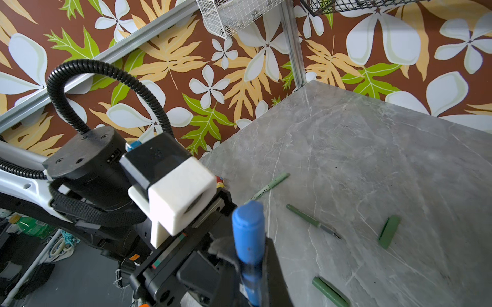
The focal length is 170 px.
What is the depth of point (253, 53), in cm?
65.7
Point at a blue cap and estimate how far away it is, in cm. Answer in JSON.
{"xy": [248, 231], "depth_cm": 6.4}
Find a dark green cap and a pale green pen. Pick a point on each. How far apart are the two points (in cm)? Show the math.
Dark green cap: pixel (388, 231), depth ≈ 29.9 cm
Pale green pen: pixel (268, 186), depth ≈ 46.6 cm
Difference across the image ≈ 19.0 cm
Depth difference = 46.6 - 29.9 = 16.7 cm
Total distance = sqrt(difference across the image^2 + depth difference^2) = sqrt(19.0^2 + 16.7^2) = 25.3 cm
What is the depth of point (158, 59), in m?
0.542
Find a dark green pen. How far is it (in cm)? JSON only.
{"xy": [311, 220], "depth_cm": 36.3}
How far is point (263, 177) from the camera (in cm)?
50.5
